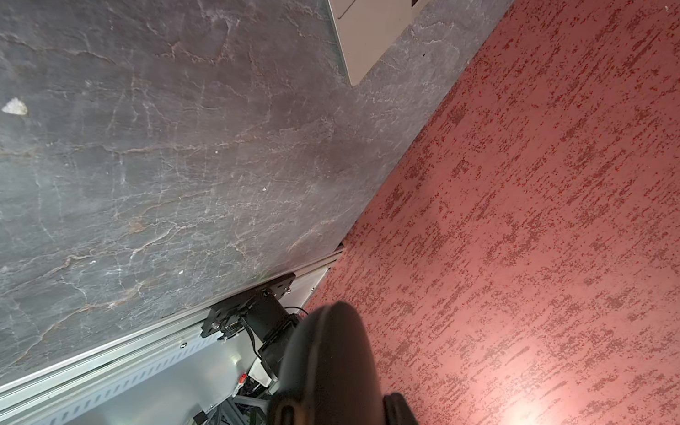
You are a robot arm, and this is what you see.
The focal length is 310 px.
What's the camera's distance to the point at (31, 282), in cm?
21.3 cm or so.
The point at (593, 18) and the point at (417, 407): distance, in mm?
Straight line: 834 mm.
